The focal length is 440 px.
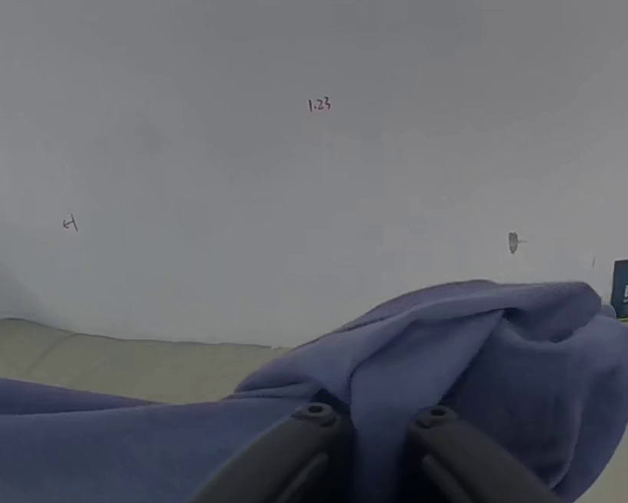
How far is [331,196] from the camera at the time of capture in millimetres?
794

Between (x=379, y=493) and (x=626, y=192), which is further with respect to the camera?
(x=626, y=192)

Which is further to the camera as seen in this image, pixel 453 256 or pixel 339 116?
pixel 453 256

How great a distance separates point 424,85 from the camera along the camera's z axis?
26.85 inches

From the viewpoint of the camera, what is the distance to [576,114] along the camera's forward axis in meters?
0.643

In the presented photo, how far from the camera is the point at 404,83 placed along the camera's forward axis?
0.687 meters

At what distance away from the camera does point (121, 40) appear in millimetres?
753

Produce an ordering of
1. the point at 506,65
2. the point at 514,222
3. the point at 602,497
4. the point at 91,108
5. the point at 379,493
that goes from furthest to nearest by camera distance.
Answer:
1. the point at 91,108
2. the point at 514,222
3. the point at 506,65
4. the point at 602,497
5. the point at 379,493

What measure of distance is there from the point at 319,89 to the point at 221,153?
223mm

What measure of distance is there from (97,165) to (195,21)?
380mm

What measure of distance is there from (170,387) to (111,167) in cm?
46.4

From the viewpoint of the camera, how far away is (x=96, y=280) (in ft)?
3.287

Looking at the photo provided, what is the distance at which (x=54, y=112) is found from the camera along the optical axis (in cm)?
85.1

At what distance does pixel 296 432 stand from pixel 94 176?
95.5cm

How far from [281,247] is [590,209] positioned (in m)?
0.603

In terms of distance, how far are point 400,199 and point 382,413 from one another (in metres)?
0.700

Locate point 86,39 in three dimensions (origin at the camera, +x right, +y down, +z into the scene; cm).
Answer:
(-48.9, -41.5, 76.6)

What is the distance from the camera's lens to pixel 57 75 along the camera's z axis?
0.813 meters

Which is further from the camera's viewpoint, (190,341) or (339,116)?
(190,341)

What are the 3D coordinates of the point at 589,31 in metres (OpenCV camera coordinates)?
(0.464, -0.370, 0.578)

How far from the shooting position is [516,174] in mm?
710

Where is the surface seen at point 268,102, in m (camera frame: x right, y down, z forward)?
(-0.085, -0.261, 0.747)

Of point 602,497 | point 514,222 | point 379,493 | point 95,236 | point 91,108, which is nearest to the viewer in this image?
point 379,493
